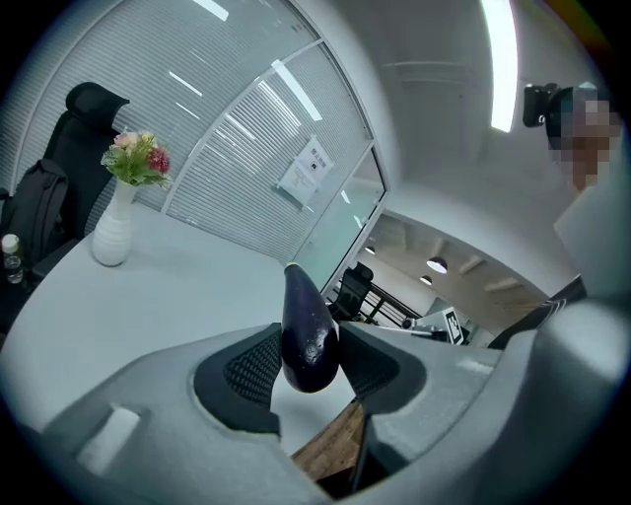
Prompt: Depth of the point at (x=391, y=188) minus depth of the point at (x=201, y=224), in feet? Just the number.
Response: 4.3

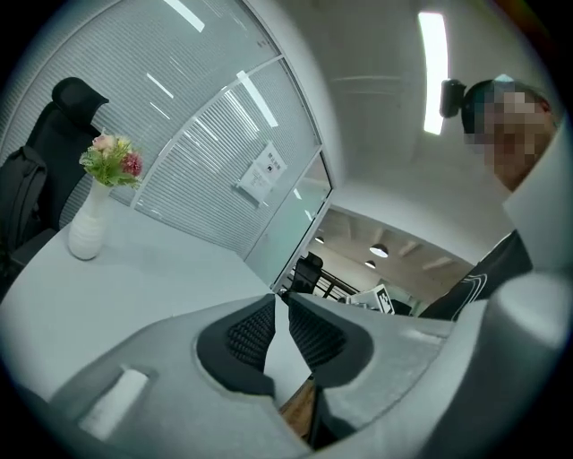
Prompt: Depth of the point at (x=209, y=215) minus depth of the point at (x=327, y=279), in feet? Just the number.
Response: -3.5

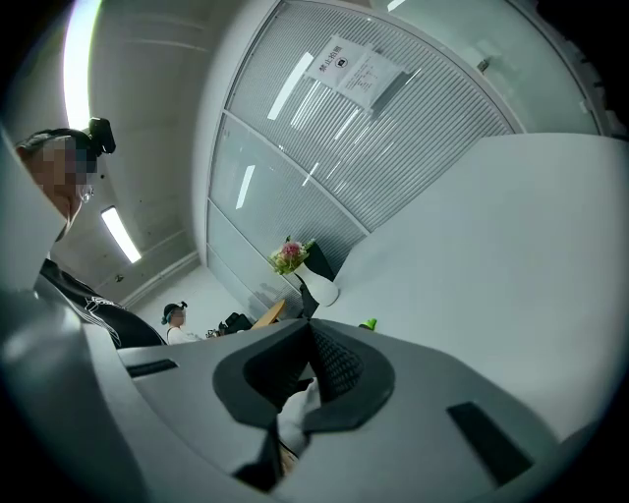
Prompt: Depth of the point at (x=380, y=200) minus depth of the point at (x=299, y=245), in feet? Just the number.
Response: 0.8

